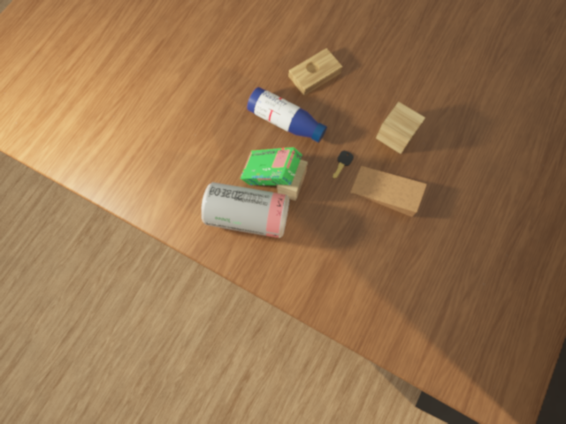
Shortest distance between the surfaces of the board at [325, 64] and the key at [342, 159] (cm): 12
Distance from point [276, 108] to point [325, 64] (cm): 13
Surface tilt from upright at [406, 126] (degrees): 90
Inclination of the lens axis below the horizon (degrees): 73
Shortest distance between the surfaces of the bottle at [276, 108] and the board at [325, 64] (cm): 4
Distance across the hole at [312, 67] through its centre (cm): 2
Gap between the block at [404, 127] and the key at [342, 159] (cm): 5
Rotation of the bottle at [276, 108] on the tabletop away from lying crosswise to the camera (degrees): 30
